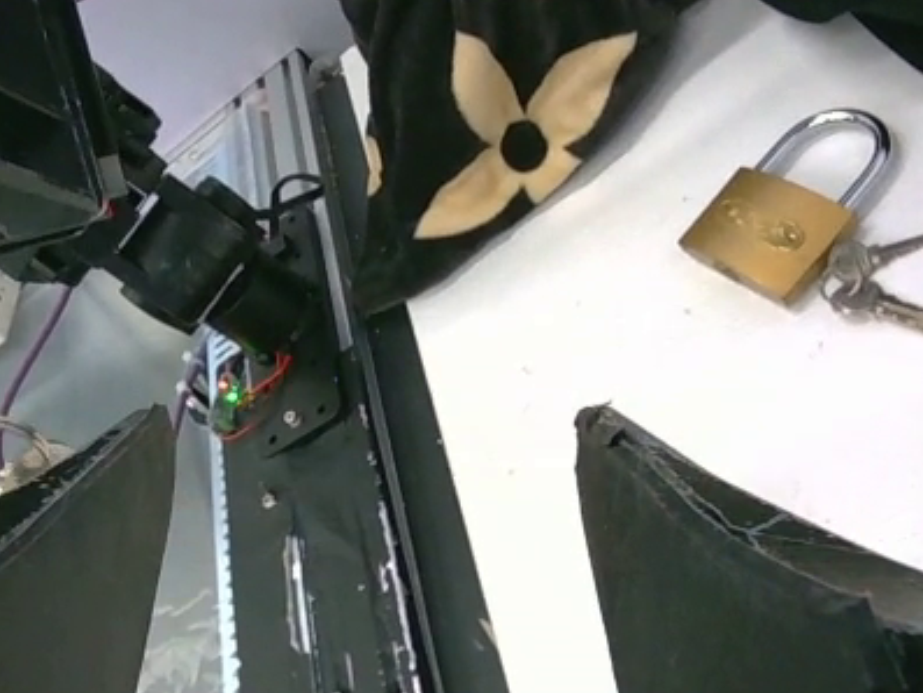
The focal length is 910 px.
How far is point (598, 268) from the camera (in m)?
0.491
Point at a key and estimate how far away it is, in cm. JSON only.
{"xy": [863, 301], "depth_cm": 38.8}
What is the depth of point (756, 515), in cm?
9.7
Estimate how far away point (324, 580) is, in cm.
50.1
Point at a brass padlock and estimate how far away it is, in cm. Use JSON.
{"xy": [766, 231], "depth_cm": 42.0}
